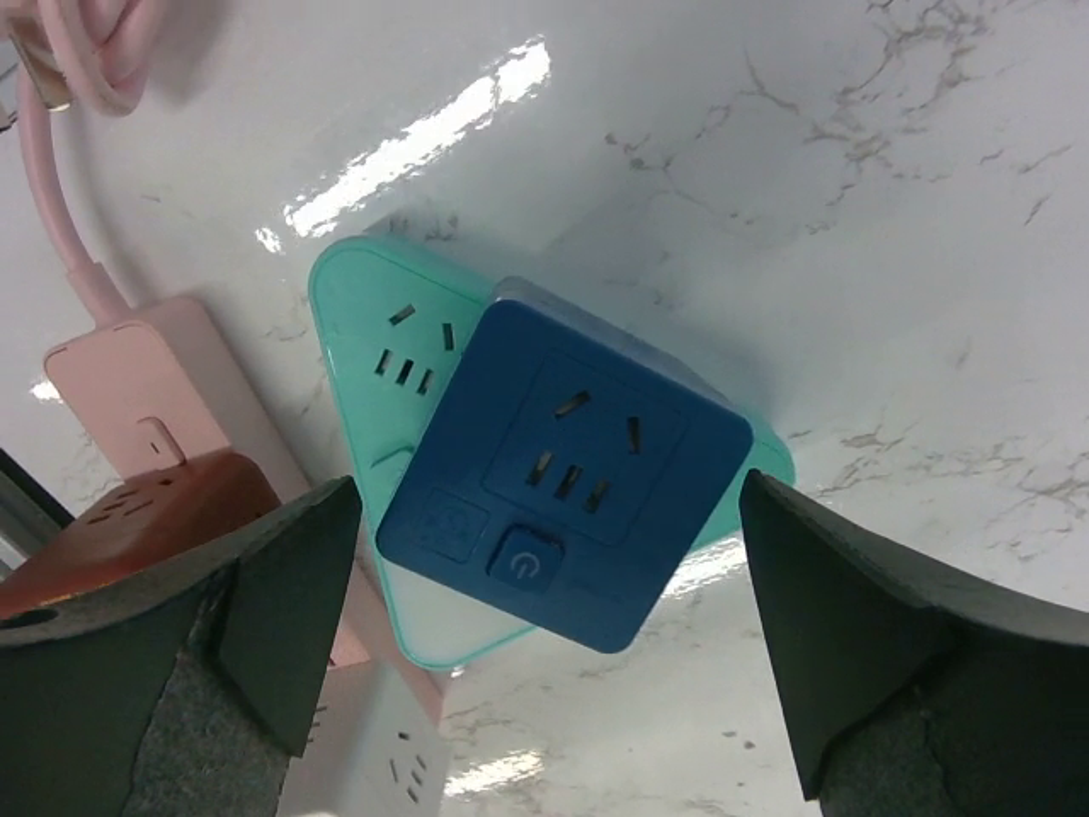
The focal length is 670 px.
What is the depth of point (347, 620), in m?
0.239
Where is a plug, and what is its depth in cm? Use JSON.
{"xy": [376, 758], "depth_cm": 21.7}
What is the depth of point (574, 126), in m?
0.186
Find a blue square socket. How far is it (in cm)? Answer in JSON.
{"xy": [581, 458], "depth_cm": 13.0}
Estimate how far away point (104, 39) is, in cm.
15.6
